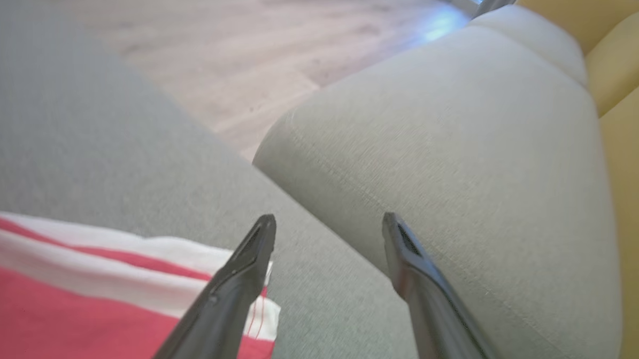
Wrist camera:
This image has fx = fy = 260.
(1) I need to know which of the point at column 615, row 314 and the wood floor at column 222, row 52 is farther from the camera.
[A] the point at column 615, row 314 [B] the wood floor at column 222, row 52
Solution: B
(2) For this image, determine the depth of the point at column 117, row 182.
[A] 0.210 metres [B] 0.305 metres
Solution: A
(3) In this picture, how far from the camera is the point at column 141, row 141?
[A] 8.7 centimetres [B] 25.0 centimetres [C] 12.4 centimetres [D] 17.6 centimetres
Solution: B
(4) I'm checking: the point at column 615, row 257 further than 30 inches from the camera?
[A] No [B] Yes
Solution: A
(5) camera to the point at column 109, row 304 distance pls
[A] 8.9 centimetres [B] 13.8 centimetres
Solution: B
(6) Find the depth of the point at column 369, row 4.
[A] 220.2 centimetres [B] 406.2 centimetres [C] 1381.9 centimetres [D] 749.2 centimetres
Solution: A
